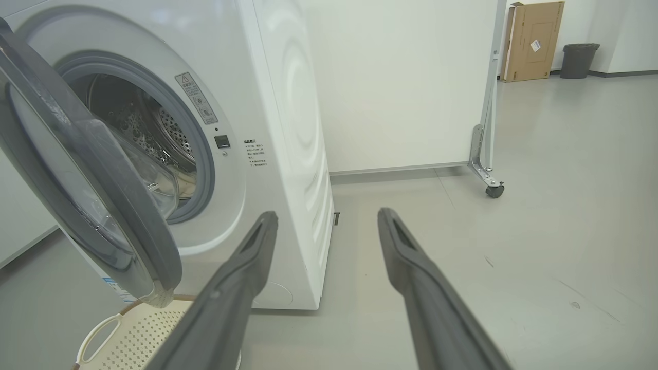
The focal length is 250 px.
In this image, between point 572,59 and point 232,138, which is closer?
point 232,138

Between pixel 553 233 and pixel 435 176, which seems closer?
pixel 553 233

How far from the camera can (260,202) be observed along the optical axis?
17.95 inches

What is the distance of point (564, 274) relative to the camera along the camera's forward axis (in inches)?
24.43

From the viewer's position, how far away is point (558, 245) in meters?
0.701

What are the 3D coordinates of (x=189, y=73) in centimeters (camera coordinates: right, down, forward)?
(-20.0, -16.0, 37.0)

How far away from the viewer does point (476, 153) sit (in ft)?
3.475

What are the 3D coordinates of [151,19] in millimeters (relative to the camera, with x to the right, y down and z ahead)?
(-229, -214, 325)

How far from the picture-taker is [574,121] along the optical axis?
1.441 m

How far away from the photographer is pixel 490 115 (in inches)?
39.51

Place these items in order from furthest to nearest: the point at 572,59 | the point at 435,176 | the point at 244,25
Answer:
the point at 572,59 > the point at 435,176 > the point at 244,25

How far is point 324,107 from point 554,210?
0.890 m

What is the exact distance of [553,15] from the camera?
221.7 centimetres

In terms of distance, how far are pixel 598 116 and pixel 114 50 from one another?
225.0 centimetres

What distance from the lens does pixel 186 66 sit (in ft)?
1.198

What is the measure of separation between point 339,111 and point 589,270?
35.48 inches

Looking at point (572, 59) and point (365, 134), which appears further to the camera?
point (572, 59)

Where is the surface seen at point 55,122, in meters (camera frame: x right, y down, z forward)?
(-0.230, -0.051, 0.206)

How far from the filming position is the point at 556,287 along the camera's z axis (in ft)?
1.955

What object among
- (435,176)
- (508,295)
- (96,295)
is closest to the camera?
(508,295)

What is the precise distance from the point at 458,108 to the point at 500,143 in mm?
547

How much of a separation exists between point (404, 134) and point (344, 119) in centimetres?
25.8

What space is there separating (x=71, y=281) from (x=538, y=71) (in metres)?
3.722
